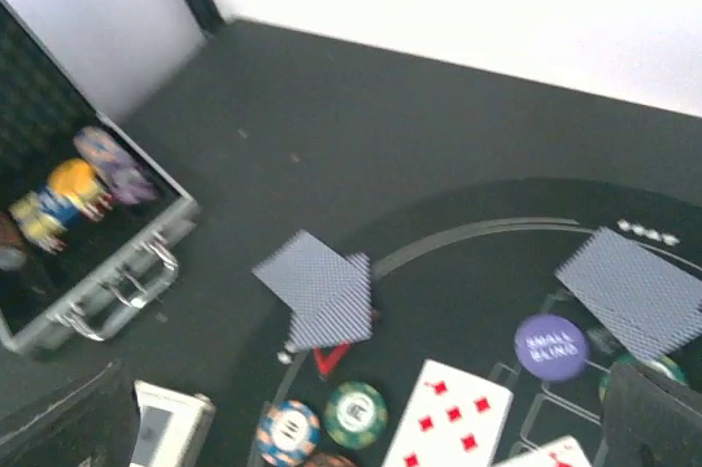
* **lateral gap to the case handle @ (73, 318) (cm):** left: 26
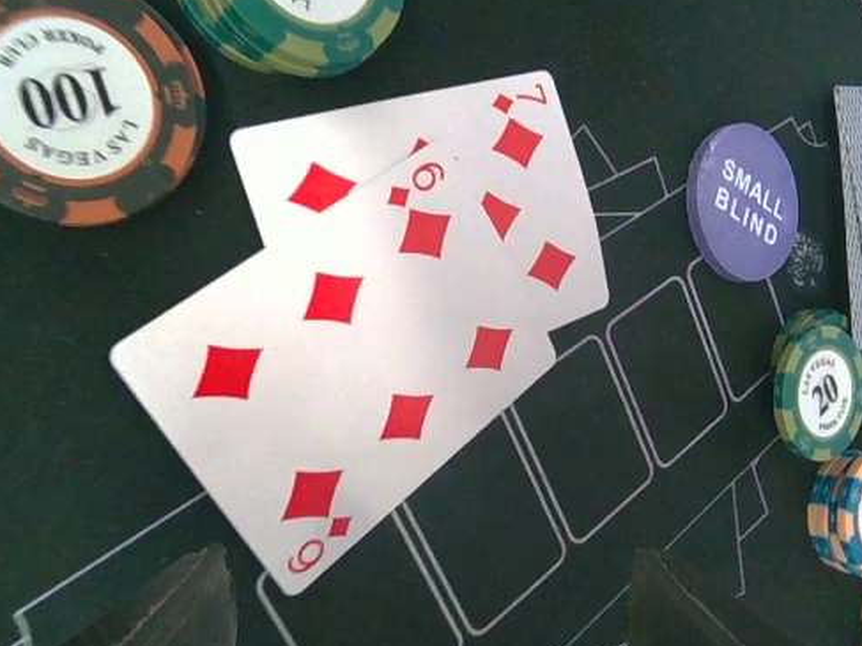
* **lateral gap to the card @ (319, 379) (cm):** left: 2
